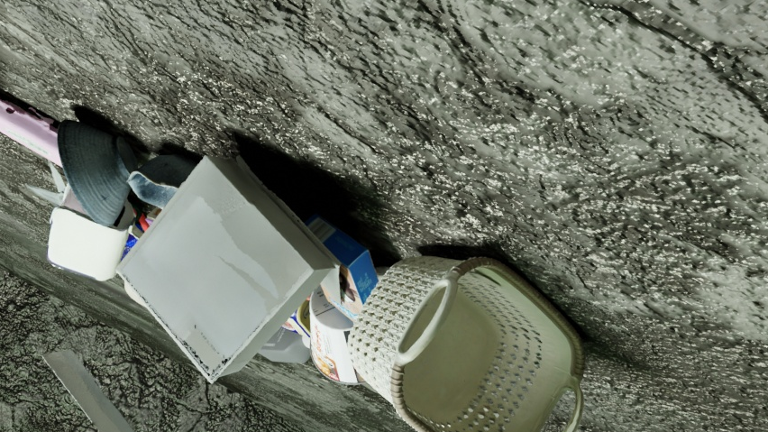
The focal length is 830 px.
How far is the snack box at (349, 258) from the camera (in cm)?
95.1
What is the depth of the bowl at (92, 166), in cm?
99.8
